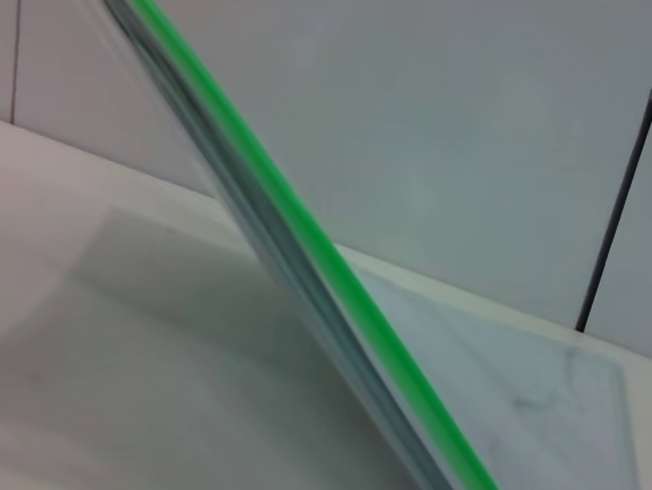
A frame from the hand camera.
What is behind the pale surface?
Light panels with dark gaps between them stand behind the pale surface.

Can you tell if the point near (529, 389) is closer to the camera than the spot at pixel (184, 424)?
No

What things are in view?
There is a blurry clear or grey item with a bright green strip, a pale surface, and light panels with dark gaps between them.

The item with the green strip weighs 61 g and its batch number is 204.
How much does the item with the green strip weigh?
The item with the green strip weighs 61 g.

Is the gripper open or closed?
Can't tell; no gripper is clearly visible.

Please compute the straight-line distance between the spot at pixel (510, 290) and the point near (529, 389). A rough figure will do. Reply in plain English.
Roughly 8 centimetres in a straight line.

